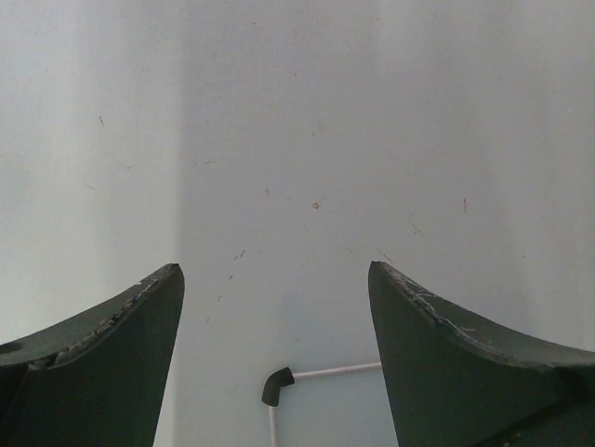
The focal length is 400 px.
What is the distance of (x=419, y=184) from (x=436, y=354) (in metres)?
0.201

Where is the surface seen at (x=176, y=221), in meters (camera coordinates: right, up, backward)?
(-0.076, 0.001, -0.248)

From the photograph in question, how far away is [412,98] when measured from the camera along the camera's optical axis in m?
0.275

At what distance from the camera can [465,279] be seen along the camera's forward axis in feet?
0.910

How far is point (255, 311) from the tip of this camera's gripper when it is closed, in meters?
0.113

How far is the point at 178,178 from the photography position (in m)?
0.248

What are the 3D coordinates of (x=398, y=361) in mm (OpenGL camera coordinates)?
(29, -40, -116)

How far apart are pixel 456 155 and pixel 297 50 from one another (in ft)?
0.425

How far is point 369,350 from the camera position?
26.5 centimetres

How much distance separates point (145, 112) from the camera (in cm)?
24.6

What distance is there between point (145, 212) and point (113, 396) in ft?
0.568

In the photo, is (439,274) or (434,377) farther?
(439,274)

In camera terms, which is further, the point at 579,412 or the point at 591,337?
the point at 591,337

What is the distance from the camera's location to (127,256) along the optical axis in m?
0.242

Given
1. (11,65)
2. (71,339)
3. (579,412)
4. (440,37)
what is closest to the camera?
(579,412)

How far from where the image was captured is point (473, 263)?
10.97 inches

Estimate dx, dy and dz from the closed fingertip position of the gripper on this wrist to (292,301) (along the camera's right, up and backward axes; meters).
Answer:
(0.005, -0.031, -0.109)

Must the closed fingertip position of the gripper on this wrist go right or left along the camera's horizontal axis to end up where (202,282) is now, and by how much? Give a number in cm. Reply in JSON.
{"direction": "left", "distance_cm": 5.1}

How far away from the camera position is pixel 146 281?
121 millimetres

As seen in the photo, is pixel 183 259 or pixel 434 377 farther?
pixel 183 259

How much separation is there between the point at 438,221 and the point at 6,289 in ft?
0.907

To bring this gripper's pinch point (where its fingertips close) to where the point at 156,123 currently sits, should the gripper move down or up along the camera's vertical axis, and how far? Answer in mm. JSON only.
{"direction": "up", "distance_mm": 82}

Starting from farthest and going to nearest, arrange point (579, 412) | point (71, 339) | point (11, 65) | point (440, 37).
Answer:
1. point (440, 37)
2. point (11, 65)
3. point (71, 339)
4. point (579, 412)

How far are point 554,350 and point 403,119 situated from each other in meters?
0.223

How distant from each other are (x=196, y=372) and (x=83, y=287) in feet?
0.285

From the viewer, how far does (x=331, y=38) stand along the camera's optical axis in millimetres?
268

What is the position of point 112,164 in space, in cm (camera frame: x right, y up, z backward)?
(-11.5, 3.7, -24.2)
